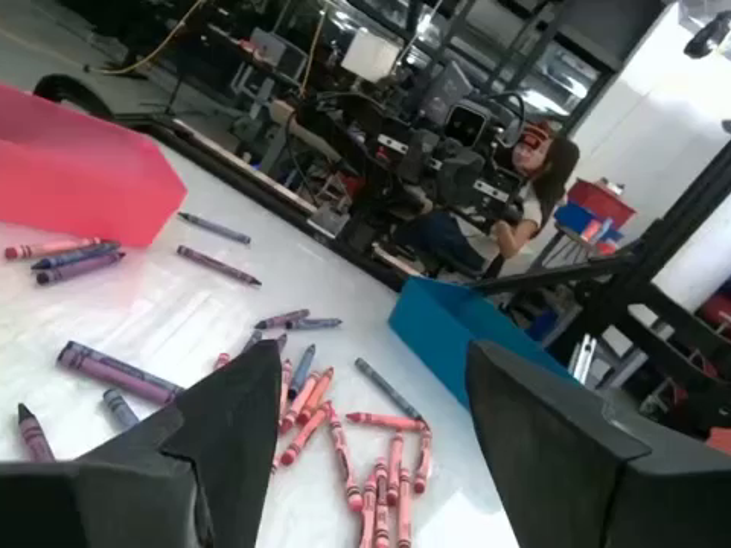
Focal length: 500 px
<question>I need to line up with the pink-red crayon seen at (320, 413). How far sideways in centimetres? Reply in plain English.</question>
<answer>That's 1.6 cm to the left.</answer>
<question>gripper-frame offset to the purple crayon seen at (29, 428) in centimetres? Reply in plain English.</question>
<answer>Travel 16.1 cm to the left, 10.0 cm down and 11.0 cm forward.</answer>
<question>Compute the distance along the gripper's forward axis from the finger tips to the pink-red crayon seen at (320, 413). Give it in centimetres. Reply in plain English.</question>
<answer>Roughly 23.7 cm.</answer>
<question>How much do I need to move up or down, in my own frame, to center the gripper on the pink-red crayon seen at (320, 413) in centimetres? Reply in plain English.</question>
<answer>17.9 cm down.</answer>
